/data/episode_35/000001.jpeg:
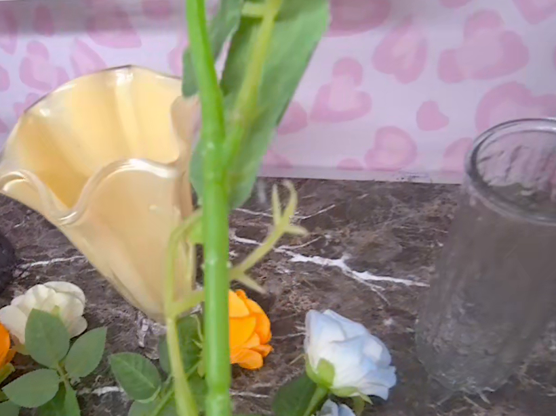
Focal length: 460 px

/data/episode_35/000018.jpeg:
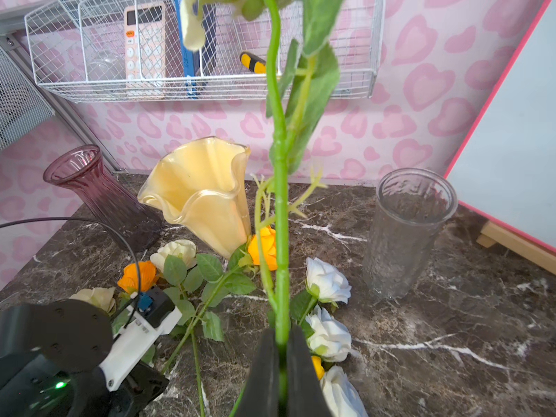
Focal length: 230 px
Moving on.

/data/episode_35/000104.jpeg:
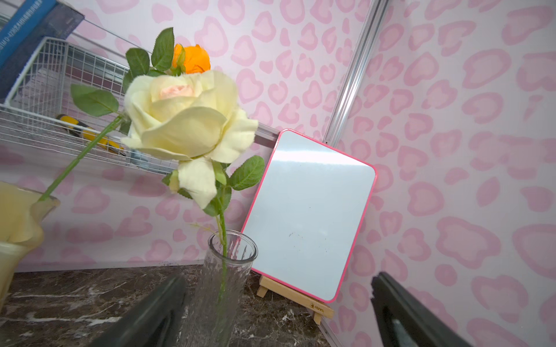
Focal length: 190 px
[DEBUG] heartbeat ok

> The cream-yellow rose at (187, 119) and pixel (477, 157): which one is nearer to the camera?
The cream-yellow rose at (187, 119).
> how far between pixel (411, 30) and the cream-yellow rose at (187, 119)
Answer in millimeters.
Approx. 643 millimetres.
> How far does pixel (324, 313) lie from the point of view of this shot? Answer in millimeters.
Approx. 468 millimetres.
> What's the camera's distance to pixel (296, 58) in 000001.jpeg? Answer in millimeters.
Approx. 93 millimetres.
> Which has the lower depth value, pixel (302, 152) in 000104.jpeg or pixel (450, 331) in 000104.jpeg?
Pixel (450, 331) in 000104.jpeg.
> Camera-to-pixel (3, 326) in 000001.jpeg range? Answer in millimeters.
Approx. 422 millimetres.
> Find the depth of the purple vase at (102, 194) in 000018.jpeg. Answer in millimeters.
Approx. 439 millimetres.
